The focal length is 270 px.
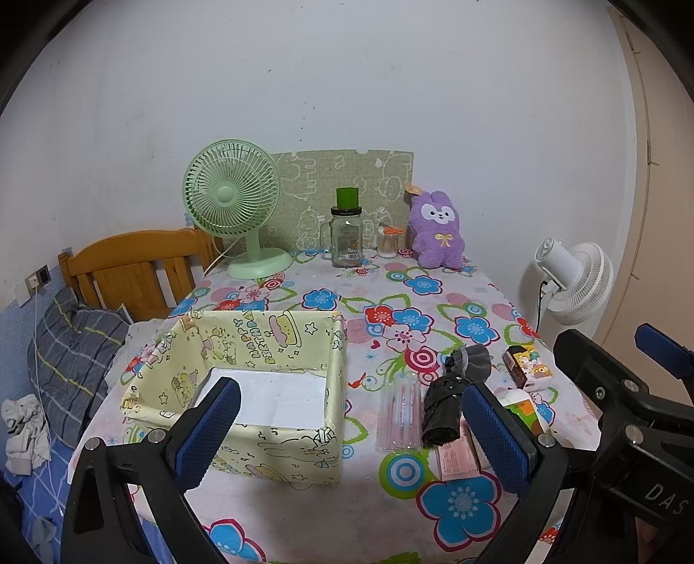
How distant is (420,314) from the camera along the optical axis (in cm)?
45.6

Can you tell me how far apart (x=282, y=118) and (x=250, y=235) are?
0.334 metres

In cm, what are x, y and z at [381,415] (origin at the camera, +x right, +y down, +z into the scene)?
(3.5, 12.7, 28.1)

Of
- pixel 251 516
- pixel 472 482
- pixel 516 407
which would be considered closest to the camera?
pixel 251 516

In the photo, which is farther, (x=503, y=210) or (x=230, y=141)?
(x=503, y=210)

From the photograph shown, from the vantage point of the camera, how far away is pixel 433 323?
1.419ft

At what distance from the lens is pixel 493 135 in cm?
58.3

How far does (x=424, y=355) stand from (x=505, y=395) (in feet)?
0.438

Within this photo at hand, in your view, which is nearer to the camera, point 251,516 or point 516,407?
point 251,516

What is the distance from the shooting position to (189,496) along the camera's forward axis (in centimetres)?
17.6

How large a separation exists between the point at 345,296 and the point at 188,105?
0.730 metres

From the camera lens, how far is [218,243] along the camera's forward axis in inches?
28.31

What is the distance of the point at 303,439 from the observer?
159mm

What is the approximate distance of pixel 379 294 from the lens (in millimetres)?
521

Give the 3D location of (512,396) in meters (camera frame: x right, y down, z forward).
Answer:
(0.186, 0.107, 0.251)

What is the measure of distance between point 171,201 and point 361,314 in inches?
27.28

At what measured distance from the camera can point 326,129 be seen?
0.592 metres

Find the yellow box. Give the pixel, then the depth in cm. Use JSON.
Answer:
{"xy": [256, 391], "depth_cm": 30.1}
